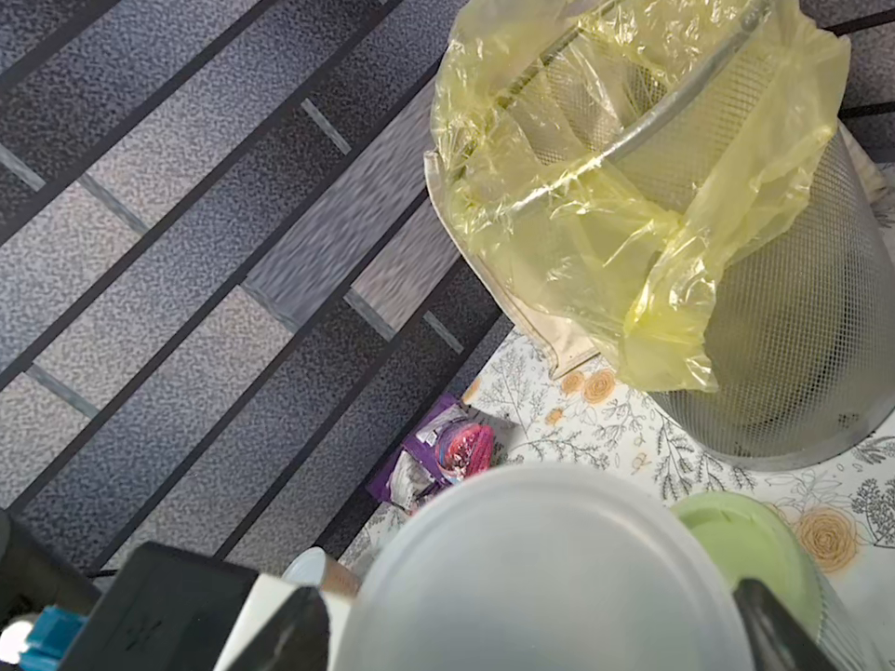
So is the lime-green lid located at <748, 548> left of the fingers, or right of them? right
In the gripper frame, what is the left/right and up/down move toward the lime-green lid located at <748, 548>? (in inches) 3.8 right, 5.2 down
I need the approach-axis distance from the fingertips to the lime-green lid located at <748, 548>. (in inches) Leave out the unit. 4.9
